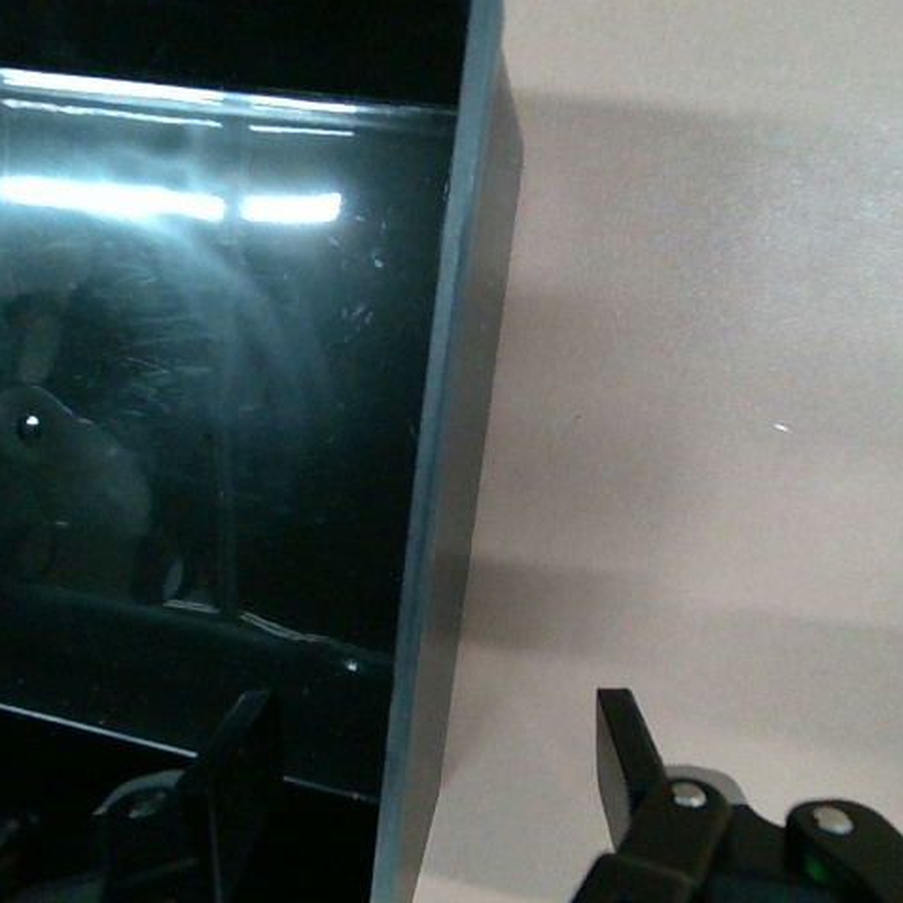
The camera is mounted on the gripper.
Quick one: in the hand's frame, is the box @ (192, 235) up or down from the tool line, and how far? I need it in millimetres. up: 117
What's the z-distance of the box from the camera? I need it in millimetres. Number only. 214
Relative to my gripper, is the box on the left or the right? left
